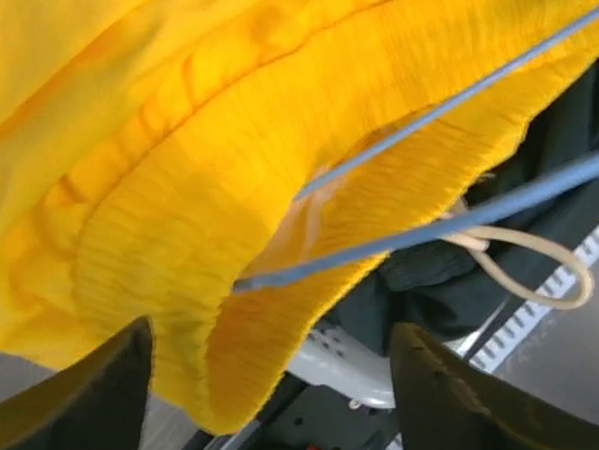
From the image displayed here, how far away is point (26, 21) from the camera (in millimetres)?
160

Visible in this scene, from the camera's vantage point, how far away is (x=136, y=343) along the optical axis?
130 millimetres

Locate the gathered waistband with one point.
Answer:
[185, 91]

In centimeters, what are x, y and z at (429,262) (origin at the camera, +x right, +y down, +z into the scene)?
(6.6, 1.9, 29.9)

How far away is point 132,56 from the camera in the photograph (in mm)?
162

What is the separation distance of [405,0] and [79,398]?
18.9cm

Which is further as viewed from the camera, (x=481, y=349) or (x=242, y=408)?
(x=481, y=349)

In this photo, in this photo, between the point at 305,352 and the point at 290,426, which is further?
the point at 290,426

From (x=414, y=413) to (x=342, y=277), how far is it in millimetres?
79

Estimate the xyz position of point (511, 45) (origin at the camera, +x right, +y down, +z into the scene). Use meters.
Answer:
(0.082, -0.069, 0.231)

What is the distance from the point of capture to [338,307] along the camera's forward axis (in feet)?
1.004

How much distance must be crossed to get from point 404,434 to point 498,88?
16.3 centimetres

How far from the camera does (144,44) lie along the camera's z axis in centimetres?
16.2

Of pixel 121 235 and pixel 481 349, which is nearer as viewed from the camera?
pixel 121 235

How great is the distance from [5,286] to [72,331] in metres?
0.025

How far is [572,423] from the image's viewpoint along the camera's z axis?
0.082 metres

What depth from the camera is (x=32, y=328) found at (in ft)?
0.594

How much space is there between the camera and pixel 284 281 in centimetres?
19.5
